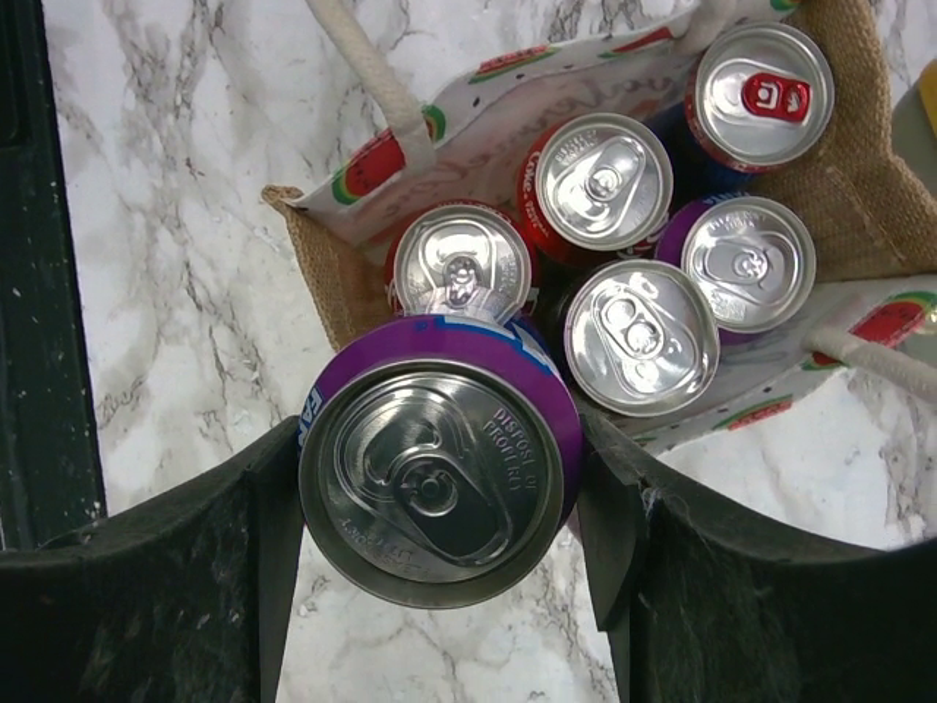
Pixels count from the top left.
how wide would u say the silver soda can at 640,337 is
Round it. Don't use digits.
five centimetres

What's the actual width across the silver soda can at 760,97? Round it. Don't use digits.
five centimetres

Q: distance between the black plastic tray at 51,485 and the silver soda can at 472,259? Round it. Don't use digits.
thirty centimetres

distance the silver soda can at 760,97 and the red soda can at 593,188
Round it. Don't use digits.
seven centimetres

